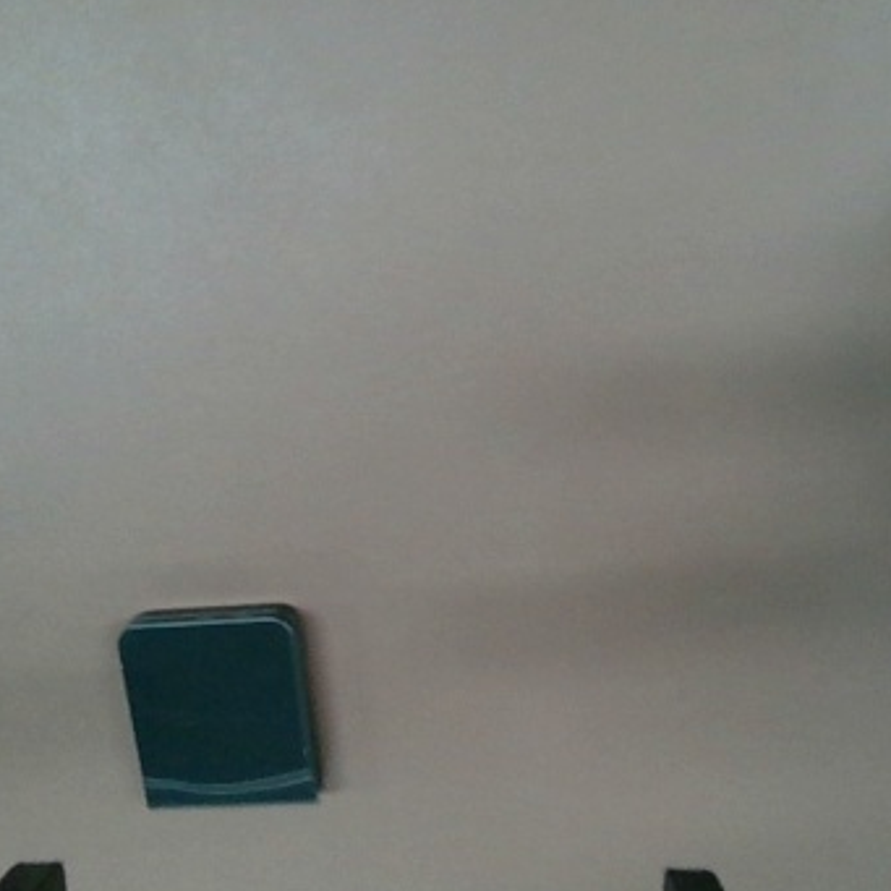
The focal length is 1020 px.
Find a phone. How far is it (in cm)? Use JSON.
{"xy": [220, 709], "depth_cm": 40.5}
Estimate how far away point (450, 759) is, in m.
0.420
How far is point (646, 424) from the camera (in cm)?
37.8
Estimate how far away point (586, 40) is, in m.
0.344
